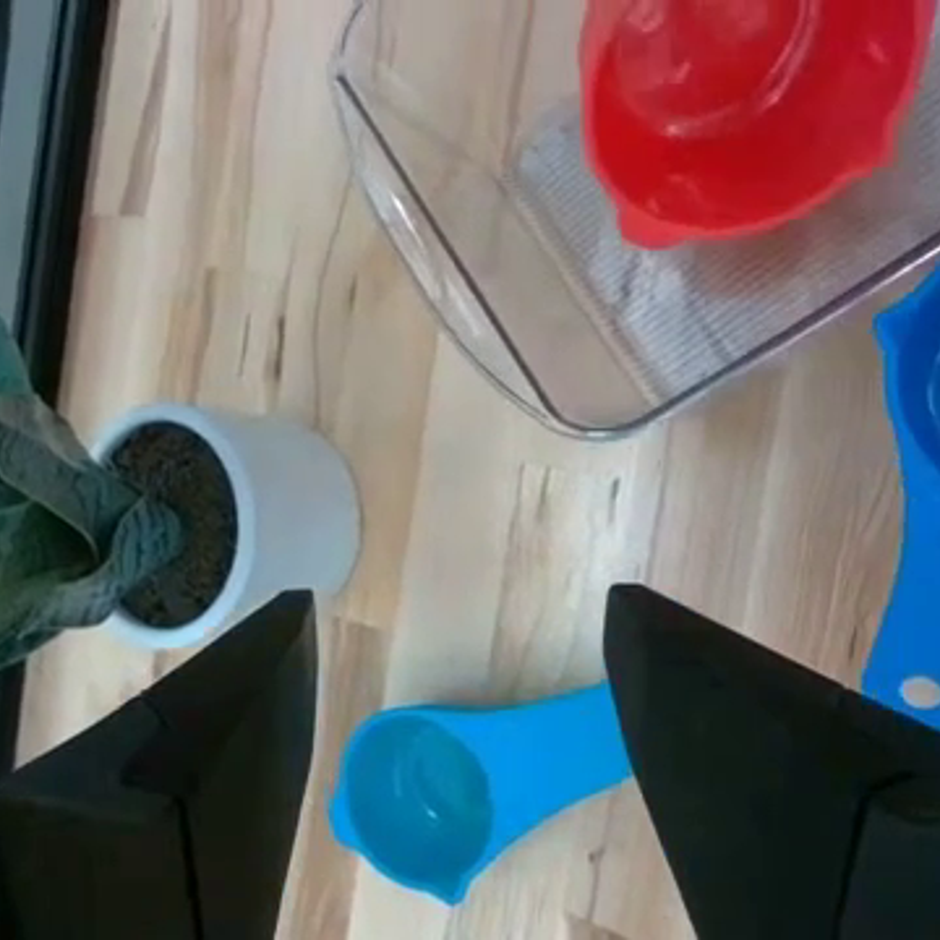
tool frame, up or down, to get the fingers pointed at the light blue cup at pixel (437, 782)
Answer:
You'd move down.
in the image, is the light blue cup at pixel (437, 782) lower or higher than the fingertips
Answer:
The light blue cup at pixel (437, 782) is lower in the image.
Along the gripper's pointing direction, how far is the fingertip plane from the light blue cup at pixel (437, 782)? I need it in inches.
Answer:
Something like 6.8 inches.
